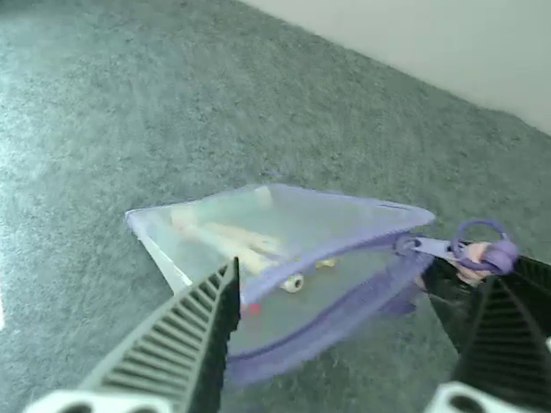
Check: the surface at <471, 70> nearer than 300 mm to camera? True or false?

False.

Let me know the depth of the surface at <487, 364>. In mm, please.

Along the camera's viewing axis, the surface at <487, 364> is 80 mm out.

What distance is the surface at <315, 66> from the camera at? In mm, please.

The surface at <315, 66> lies at roughly 476 mm from the camera.

